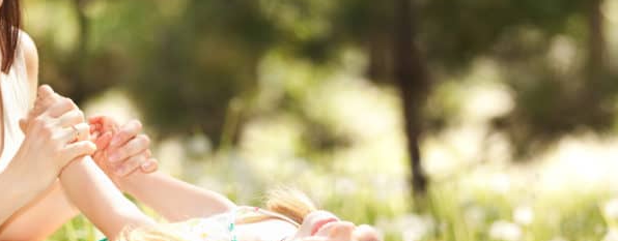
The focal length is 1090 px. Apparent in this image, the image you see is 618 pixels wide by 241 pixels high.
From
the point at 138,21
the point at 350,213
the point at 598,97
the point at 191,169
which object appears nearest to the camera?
the point at 350,213

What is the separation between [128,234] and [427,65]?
14.1ft

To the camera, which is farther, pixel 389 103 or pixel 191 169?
pixel 389 103

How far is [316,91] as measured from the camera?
810 centimetres

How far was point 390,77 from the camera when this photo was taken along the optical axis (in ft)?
23.5

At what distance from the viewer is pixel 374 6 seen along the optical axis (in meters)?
5.80

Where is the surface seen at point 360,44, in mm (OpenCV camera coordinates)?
(287, -424, 6156)

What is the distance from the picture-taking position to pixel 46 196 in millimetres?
2326

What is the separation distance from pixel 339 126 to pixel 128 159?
19.1ft

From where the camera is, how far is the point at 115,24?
855cm

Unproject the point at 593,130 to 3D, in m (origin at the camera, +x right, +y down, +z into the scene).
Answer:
(1.49, 0.05, 5.80)

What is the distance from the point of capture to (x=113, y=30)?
8.39 metres

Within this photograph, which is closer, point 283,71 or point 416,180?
point 416,180

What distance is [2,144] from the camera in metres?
2.22

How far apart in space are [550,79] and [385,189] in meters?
1.87

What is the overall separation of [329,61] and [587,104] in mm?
1516

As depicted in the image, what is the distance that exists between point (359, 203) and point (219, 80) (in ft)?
10.5

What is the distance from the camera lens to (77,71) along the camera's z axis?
8682 millimetres

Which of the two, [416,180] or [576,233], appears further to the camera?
[416,180]

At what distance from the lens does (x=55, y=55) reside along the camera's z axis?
8.77 meters

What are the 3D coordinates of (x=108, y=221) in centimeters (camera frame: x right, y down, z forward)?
(-37, 19, 199)

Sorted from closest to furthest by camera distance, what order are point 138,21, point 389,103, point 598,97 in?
point 598,97
point 138,21
point 389,103

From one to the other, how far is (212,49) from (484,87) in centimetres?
312
